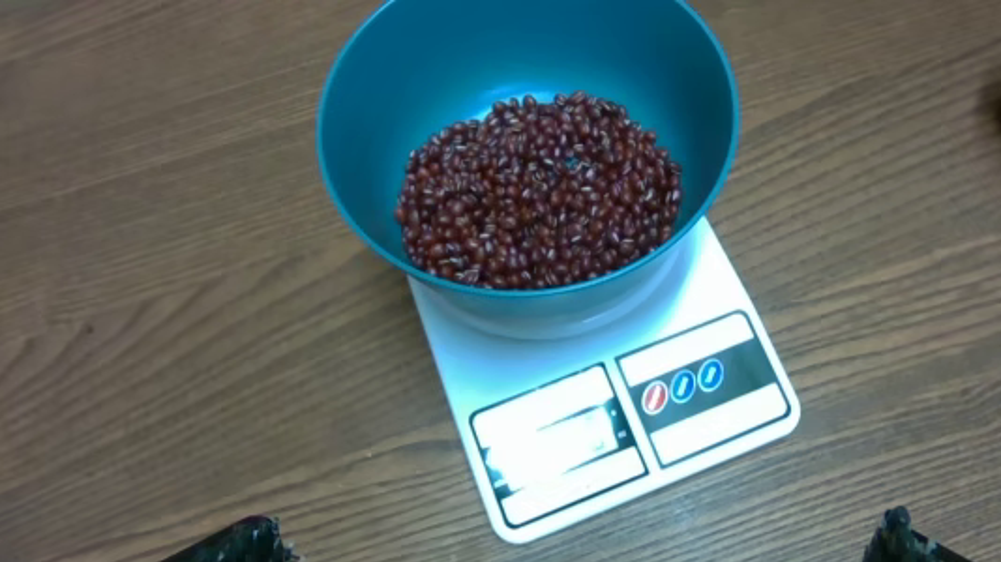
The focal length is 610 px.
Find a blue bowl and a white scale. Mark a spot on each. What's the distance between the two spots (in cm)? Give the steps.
Blue bowl: at (441, 57), depth ≈ 29.0 cm
White scale: at (604, 411), depth ≈ 28.3 cm
Offset across the image ≈ 18.6 cm
Depth offset = 29.0 - 28.3 = 0.7 cm
Straight-line distance = √(offset across the image² + depth offset²) = √(18.6² + 0.7²) = 18.6 cm
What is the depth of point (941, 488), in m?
0.285
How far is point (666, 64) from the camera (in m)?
0.281
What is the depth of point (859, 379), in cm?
30.5
